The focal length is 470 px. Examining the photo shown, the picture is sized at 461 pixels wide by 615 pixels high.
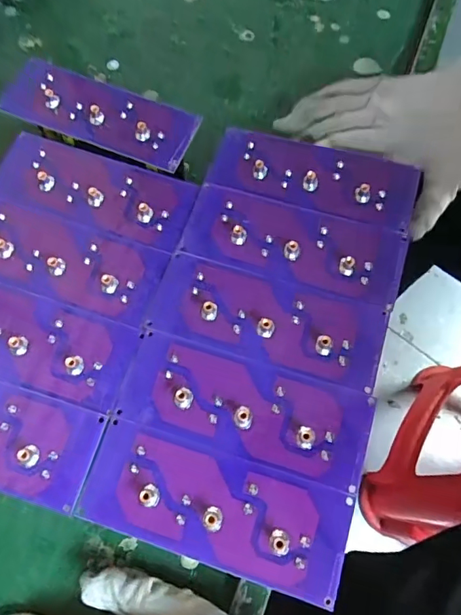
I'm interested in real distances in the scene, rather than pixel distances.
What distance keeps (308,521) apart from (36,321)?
0.626 ft

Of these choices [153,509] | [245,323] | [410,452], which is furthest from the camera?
[410,452]

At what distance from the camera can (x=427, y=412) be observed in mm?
884

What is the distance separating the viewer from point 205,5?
0.455m

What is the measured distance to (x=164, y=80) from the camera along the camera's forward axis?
424mm

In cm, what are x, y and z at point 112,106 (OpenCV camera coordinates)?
(-8.6, -14.5, 34.4)

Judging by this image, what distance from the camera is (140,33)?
1.430ft

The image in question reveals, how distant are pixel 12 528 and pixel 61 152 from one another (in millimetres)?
248

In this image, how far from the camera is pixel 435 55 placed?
43.2 centimetres

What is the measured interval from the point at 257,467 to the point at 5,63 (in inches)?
16.00

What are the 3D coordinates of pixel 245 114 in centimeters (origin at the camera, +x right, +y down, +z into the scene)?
(1.3, -16.9, 41.7)

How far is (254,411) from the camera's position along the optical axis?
26.5 centimetres

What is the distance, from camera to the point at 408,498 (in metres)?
0.788

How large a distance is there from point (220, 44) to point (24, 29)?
18.2cm

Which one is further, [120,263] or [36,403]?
[120,263]

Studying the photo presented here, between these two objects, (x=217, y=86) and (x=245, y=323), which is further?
(x=217, y=86)

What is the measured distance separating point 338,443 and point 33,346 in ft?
0.600

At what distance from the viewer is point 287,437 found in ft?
0.847

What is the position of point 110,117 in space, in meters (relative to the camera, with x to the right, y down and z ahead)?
(-0.086, -0.136, 0.341)

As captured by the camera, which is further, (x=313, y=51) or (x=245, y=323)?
(x=313, y=51)

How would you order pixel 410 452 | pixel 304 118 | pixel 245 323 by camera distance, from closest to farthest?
1. pixel 245 323
2. pixel 304 118
3. pixel 410 452

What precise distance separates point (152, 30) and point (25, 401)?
355mm

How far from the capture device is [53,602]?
27.9cm
